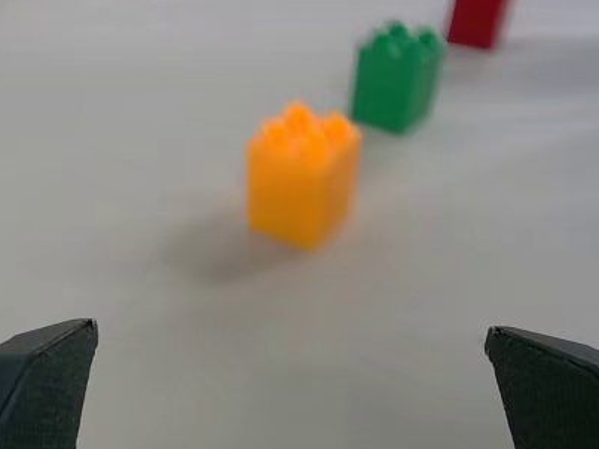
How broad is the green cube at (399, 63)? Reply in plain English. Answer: 40 millimeters, roughly.
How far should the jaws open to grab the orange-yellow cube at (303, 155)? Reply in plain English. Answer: 43 millimeters or so.
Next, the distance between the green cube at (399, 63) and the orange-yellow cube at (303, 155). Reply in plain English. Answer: Close to 102 millimeters.
